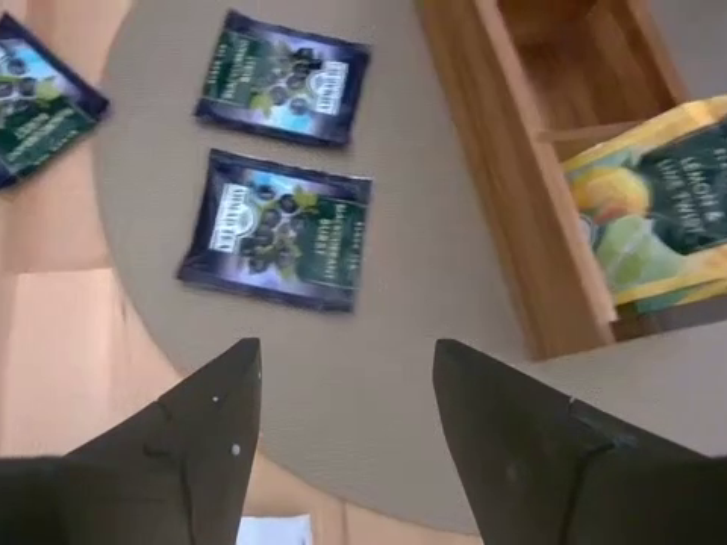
Find the depth of the wooden tray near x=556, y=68. I need it in cm. Use a full sentence.

From the viewpoint of this photo, the wooden tray is 25.0 cm away.

In this image, how far are the gripper's fingertips from the dark Blackcurrant Burst tea packet near x=279, y=233, in cm? Use a full sentence.

The dark Blackcurrant Burst tea packet near x=279, y=233 is located 11.7 cm from the end effector's fingertips.

The wooden tray, left or right of the fingertips, and how much, in cm? Use a full sentence.

The side offset from the fingertips to the wooden tray works out to 11.5 cm to the right.

Please tell me if, in the camera image, the end effector must shift up or down to be aimed at the wooden tray. Use a full sentence.

For the jaws to point directly at the wooden tray, the camera frame direction is up.

